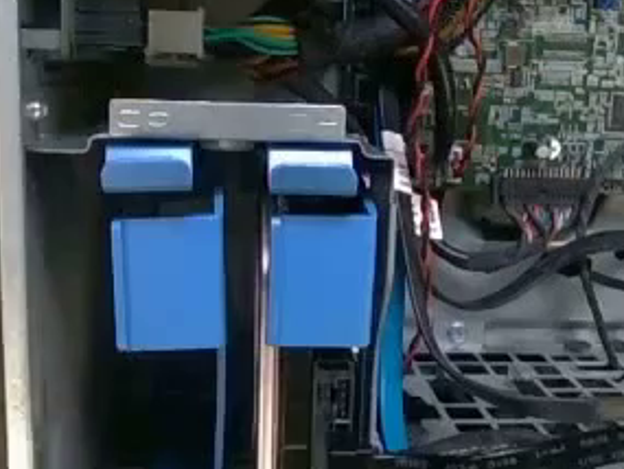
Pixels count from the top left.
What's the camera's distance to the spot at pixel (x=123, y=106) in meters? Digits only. 0.160
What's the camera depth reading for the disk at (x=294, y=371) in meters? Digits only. 0.176
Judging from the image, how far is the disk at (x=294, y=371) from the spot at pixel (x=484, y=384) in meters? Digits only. 0.130
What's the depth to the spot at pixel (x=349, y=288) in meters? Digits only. 0.169
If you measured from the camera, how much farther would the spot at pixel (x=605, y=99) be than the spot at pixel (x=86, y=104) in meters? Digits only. 0.125
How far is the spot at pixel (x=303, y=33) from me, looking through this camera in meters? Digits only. 0.246
